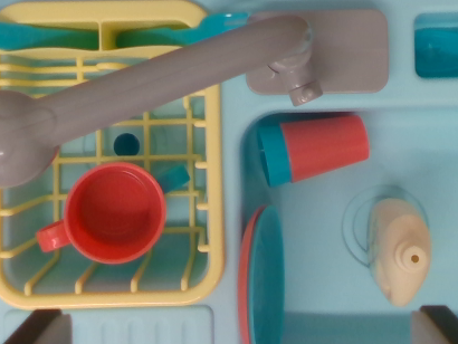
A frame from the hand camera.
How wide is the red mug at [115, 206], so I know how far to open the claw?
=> Looks like 5.7 cm.
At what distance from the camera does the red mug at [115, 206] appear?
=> Roughly 43.7 cm from the viewpoint.
